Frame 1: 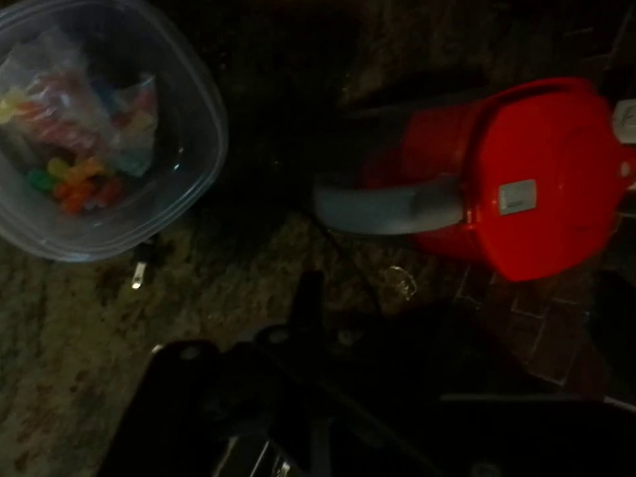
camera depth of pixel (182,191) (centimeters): 38.8
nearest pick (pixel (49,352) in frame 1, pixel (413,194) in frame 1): pixel (413,194) in frame 1
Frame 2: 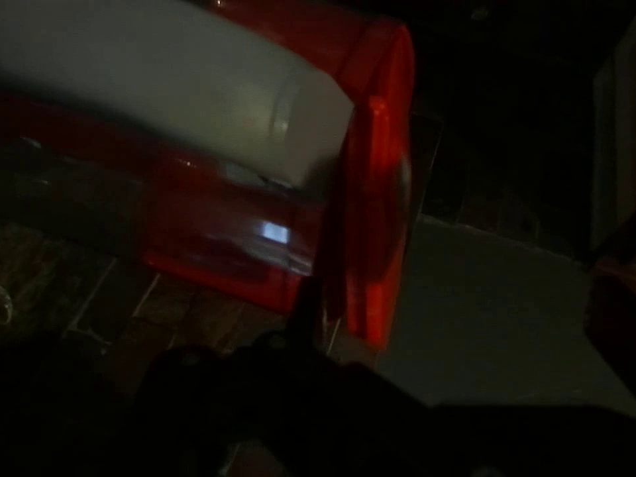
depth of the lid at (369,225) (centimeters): 16.6
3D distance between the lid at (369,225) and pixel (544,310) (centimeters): 43.5
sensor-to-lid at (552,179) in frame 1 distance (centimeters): 34.4
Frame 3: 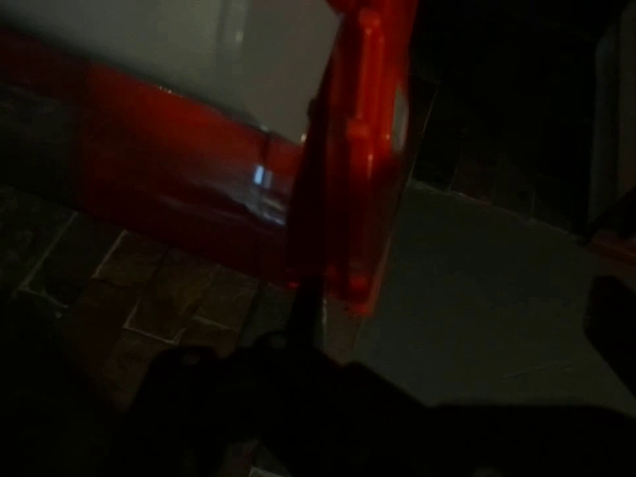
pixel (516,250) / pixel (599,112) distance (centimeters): 26.2
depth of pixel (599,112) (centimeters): 61.6
